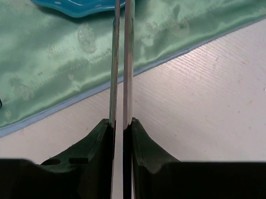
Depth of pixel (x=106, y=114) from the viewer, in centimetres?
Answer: Approximately 26.0 centimetres
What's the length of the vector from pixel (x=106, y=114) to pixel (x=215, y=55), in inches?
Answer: Approximately 5.7 inches
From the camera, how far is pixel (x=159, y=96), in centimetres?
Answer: Approximately 25.2 centimetres
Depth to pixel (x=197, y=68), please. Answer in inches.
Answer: Approximately 9.6 inches
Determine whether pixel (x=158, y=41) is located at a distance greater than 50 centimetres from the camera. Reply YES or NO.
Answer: NO
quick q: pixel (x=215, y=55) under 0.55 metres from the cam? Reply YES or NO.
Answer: YES
